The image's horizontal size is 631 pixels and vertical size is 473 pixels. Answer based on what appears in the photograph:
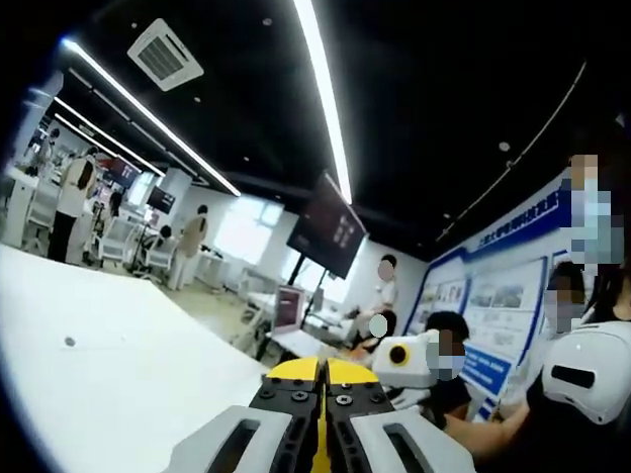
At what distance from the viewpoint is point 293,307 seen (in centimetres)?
108.0

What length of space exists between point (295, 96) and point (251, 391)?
2.609 metres

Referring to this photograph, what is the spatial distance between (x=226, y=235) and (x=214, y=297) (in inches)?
75.55

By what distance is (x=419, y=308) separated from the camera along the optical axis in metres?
3.495

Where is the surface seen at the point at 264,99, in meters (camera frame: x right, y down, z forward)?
(-0.643, -1.719, 2.214)

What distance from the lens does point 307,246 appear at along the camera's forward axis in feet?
2.994

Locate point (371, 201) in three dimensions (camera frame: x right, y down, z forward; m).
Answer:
(0.995, -0.634, 3.708)

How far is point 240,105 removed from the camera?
2.403 meters

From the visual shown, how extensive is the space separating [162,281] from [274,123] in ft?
10.171

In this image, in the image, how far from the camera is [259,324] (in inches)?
83.55

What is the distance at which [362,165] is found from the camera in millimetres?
2846

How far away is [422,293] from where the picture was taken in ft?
12.295

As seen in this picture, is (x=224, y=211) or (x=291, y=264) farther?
(x=224, y=211)

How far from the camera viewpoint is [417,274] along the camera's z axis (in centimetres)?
416.5

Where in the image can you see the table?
[100, 368]

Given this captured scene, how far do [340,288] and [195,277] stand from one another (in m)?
3.252

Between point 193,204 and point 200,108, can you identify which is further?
point 193,204

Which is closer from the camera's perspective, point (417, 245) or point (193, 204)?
point (417, 245)
